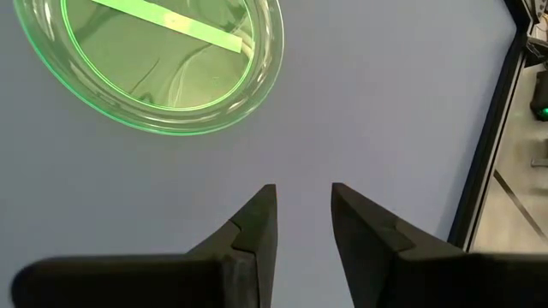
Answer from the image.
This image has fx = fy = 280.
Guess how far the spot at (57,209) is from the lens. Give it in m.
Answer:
0.147 m
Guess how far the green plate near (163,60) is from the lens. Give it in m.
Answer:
0.180 m
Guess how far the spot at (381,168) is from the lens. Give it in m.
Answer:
0.282 m
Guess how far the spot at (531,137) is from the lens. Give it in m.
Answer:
2.693 m
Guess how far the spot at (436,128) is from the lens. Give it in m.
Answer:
0.337 m
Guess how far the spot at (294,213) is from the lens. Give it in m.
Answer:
0.224 m
